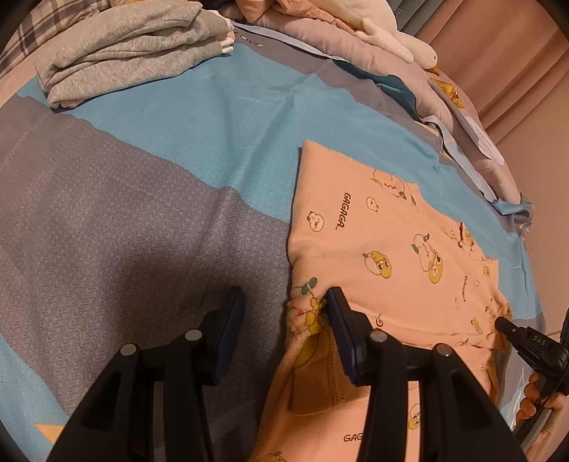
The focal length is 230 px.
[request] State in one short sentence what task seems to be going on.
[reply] The robot seems to be handling or folding a piece of fabric on a bed.
[request] Pixel (132, 306) and pixel (479, 280): which is further from the camera?
[reply] pixel (479, 280)
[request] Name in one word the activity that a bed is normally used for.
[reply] Sleeping
[request] The point seen at (390, 252) or pixel (372, 276): which one is nearer the camera?
[reply] pixel (372, 276)
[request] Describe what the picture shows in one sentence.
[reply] Black robotic grippers reach toward a peach-colored printed cloth spread on a bed with grey and blue bedding, with a folded grey cloth at the upper left.
